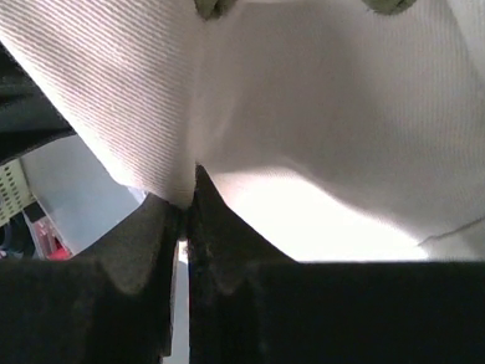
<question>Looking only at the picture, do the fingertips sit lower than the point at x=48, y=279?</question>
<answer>No.</answer>
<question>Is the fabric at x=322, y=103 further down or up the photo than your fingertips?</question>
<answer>Up.</answer>
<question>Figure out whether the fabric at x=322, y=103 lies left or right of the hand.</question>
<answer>Right.</answer>
